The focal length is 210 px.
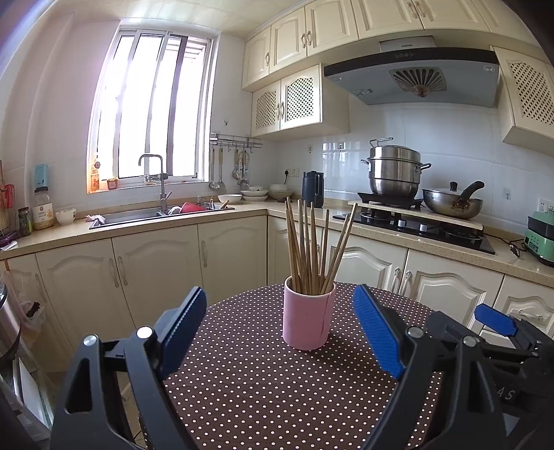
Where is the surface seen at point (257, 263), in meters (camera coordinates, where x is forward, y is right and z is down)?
(1.286, -0.129, 0.194)

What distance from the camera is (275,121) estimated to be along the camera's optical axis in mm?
1467

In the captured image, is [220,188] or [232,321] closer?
[232,321]

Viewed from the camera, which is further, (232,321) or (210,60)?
(210,60)

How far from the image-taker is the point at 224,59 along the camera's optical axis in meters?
1.349

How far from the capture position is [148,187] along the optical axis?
1.247m

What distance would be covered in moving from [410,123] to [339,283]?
1137 millimetres

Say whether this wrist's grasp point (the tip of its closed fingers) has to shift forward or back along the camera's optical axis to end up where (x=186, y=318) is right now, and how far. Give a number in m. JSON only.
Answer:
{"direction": "back", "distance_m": 0.047}

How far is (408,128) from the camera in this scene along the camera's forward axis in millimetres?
1025

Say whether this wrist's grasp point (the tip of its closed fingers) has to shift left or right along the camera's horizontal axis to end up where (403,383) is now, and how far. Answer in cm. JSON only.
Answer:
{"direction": "right", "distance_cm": 4.0}

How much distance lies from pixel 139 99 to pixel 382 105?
5.707 ft

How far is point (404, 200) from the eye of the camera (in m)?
0.831

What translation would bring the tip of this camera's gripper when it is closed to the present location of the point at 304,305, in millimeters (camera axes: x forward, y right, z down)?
(169, 39, 75)

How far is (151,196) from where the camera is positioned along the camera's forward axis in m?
1.268

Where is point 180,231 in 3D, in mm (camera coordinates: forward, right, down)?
(932, -464, 1)

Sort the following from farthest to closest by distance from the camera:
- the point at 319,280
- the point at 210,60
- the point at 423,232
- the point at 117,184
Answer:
the point at 210,60 > the point at 117,184 > the point at 423,232 > the point at 319,280

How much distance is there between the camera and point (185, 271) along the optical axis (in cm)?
98.0

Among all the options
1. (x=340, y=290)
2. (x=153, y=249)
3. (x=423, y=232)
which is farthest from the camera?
(x=153, y=249)

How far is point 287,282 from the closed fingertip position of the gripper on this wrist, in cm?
21.4

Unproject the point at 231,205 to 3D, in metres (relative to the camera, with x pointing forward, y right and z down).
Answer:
(1.356, -0.302, -0.168)

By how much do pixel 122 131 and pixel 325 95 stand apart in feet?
4.697

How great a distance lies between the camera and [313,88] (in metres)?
1.139

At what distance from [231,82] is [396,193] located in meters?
1.570

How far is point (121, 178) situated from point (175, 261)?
2.769 feet

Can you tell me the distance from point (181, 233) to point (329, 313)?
83.2 cm

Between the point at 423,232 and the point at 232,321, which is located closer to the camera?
the point at 232,321

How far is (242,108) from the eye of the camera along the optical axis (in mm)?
1588
